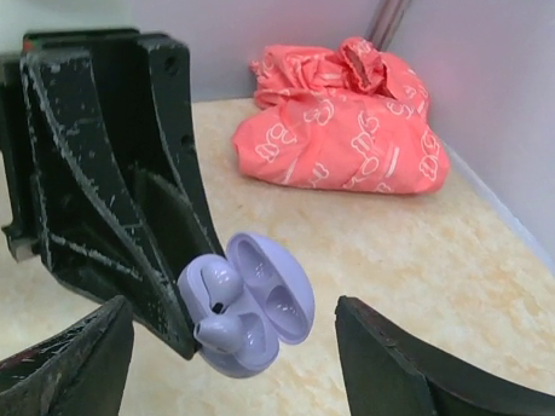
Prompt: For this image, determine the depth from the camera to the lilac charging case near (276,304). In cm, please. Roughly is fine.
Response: around 18 centimetres

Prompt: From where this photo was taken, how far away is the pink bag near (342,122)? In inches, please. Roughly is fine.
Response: around 24 inches

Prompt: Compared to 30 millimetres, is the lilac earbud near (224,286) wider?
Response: no

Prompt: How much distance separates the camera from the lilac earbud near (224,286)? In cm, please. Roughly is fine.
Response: around 17 centimetres

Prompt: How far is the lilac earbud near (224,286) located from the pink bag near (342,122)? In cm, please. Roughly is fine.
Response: around 49 centimetres

